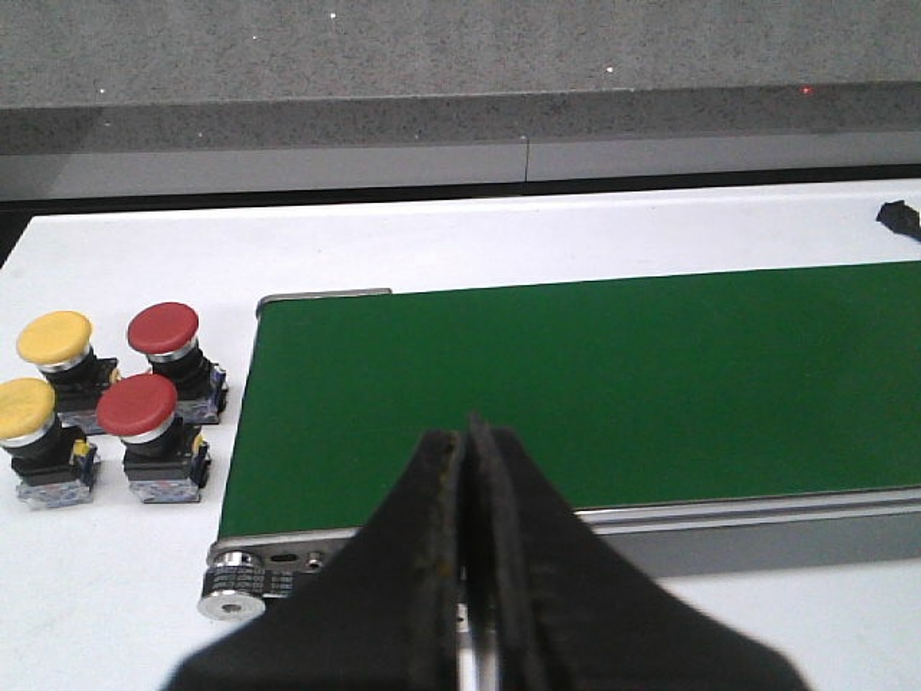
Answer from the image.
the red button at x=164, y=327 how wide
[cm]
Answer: 3.7 centimetres, roughly.
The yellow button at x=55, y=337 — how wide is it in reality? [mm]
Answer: 36 millimetres or so.
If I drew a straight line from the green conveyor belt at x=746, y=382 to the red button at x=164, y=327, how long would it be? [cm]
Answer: ~31.4 centimetres
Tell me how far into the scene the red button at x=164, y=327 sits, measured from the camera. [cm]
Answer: Roughly 39.3 centimetres.
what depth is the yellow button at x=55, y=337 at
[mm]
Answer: Looks like 388 millimetres.
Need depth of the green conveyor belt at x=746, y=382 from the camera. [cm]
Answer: It's about 36.8 centimetres away.
